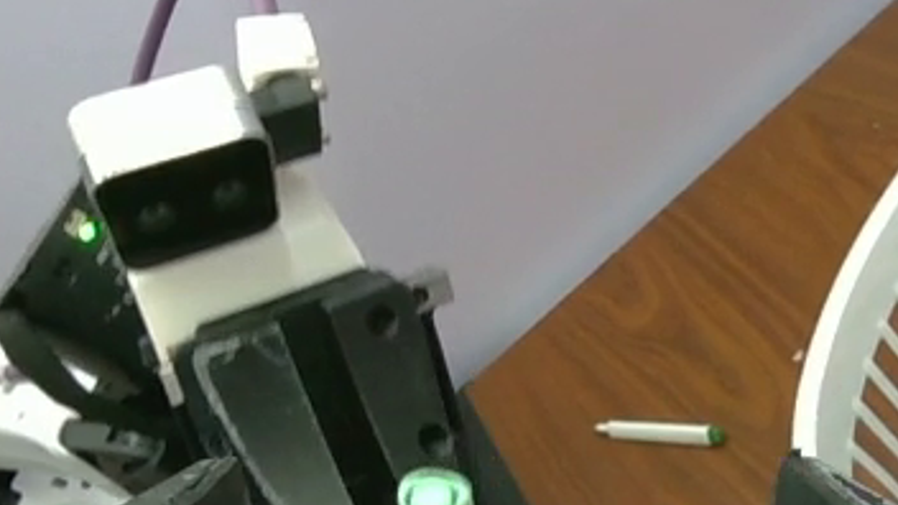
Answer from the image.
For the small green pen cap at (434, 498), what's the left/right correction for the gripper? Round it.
The horizontal offset in the image from the tool tip to the small green pen cap at (434, 498) is 1 cm to the left.
